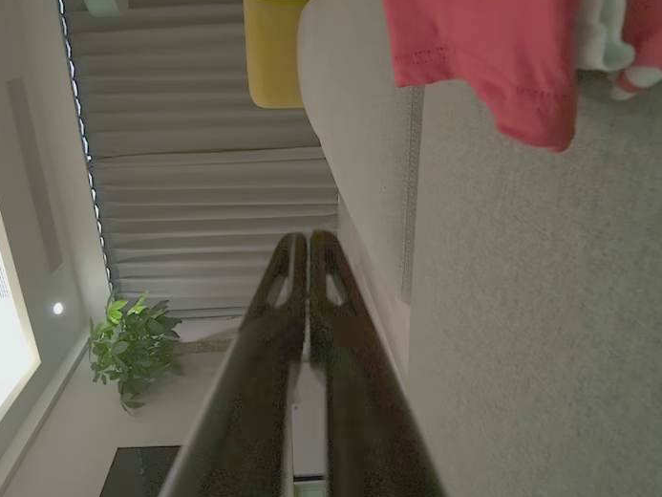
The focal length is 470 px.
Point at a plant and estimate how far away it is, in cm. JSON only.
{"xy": [135, 336], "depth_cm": 341.8}
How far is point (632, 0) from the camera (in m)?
0.121
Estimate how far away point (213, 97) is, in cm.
365.6
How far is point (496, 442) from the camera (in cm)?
24.1
